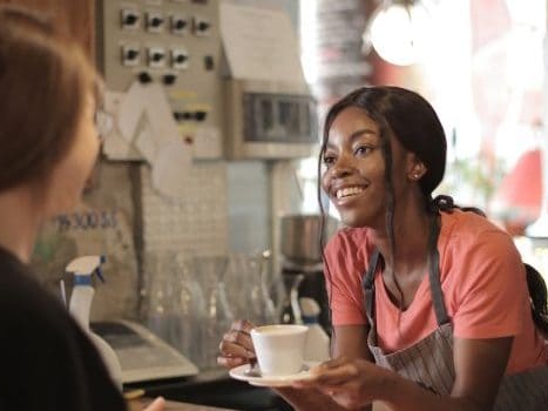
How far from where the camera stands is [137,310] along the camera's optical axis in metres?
4.21

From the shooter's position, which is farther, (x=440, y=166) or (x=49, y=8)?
(x=49, y=8)

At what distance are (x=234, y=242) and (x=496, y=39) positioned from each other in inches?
115

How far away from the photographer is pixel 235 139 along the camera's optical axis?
15.0 feet

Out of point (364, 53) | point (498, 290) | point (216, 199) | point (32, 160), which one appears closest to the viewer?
point (32, 160)

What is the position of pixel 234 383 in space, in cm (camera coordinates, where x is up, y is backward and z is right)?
(-57, -363, -13)

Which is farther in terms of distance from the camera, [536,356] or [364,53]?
[364,53]

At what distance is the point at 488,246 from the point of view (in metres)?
2.43

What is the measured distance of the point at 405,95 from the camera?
2.57 metres

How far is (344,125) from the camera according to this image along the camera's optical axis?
2.57 metres

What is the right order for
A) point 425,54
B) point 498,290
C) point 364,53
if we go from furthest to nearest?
point 364,53 → point 425,54 → point 498,290

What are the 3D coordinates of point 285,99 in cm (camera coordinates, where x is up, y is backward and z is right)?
(45, -482, 5)

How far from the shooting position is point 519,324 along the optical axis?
2401mm

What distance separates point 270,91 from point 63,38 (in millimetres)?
3401

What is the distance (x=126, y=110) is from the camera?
4.19 metres

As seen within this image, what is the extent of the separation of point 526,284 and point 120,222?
203 centimetres

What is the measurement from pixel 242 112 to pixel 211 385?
1.38 metres

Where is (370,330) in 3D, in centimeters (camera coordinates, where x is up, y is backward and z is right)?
(-30, -272, 23)

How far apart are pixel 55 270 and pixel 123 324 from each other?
0.31 meters

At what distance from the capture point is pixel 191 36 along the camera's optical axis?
445 centimetres

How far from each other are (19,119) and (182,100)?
10.3 ft

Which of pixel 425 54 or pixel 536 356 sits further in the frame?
pixel 425 54

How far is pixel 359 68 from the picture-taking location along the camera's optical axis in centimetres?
686
